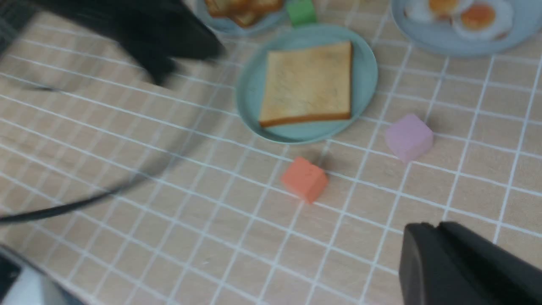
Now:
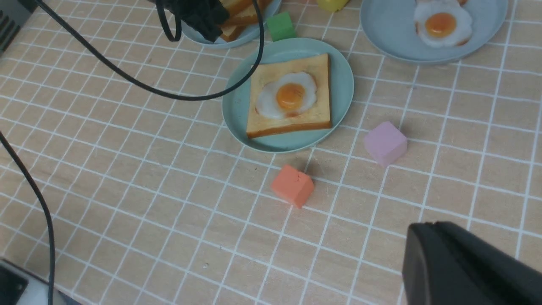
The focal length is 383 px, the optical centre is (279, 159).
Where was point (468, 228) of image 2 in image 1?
[496, 234]
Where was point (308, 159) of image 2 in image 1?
[323, 152]
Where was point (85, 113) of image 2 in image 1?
[94, 96]
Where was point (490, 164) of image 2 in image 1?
[524, 164]
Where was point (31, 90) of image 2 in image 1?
[43, 72]
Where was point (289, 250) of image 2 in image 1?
[297, 249]
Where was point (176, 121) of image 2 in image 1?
[186, 108]
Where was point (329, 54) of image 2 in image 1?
[352, 42]
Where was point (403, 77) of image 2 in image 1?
[431, 68]
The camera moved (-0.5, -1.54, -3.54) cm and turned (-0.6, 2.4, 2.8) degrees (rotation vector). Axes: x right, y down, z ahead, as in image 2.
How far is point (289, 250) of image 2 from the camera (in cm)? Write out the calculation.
In image 1: (297, 249)
Lens distortion: small
With the camera's turn undone = (297, 249) rotated by (0.6, -2.4, -2.8) degrees = (285, 244)
Shift in y = 244 - 250 = -6 px, too small to triangulate
Estimated depth ~ 45.7 cm
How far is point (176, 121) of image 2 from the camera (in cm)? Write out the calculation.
In image 1: (186, 108)
Lens distortion: small
With the camera's turn undone = (186, 108) rotated by (0.6, -2.4, -2.8) degrees = (166, 108)
Shift in y = 108 - 121 = -13 px
Pixels from centre = 108 - 159 = -51 px
Depth = (focal length * move down - pixels from centre * move ahead) / shift = (383 * (-1.54) - (-51) * (-3.54)) / (-13) = (-589.82 - 180.54) / (-13) = -770.36 / (-13) = 59.3 cm
